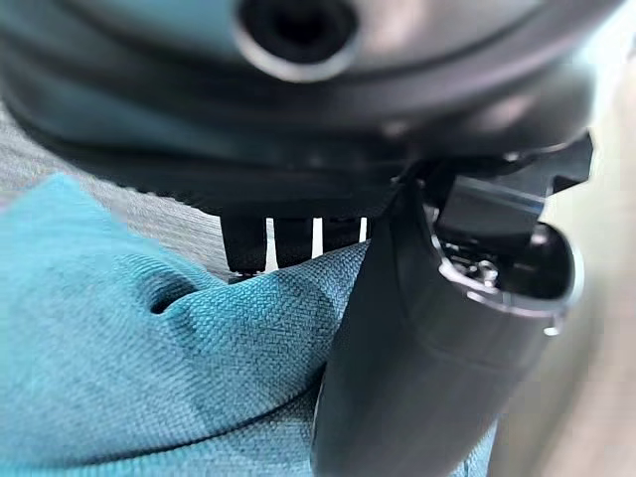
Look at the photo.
The depth of the spot at x=548, y=287 is 6.6 cm.
The actual distance between the spot at x=406, y=399 and the spot at x=469, y=335 is close to 2.7 cm.
The range from the camera to the spot at x=406, y=399 is 8.0 cm.
